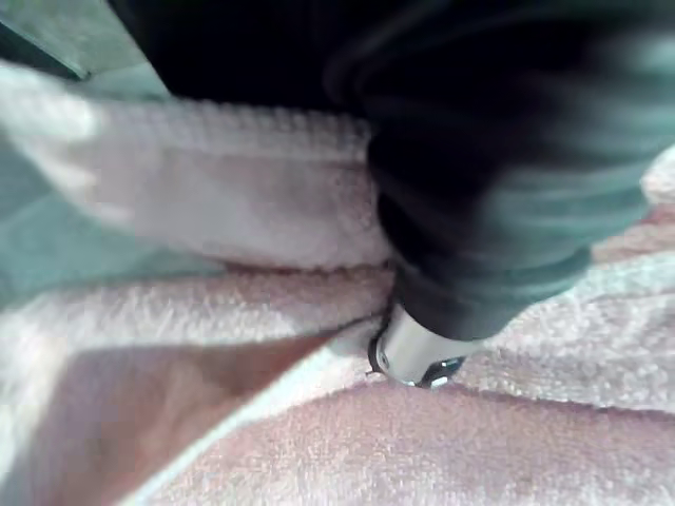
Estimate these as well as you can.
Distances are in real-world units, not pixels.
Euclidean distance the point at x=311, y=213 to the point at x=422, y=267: 5.6 cm
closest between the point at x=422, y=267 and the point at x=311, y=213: the point at x=422, y=267
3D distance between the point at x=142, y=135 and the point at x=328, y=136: 7.0 cm
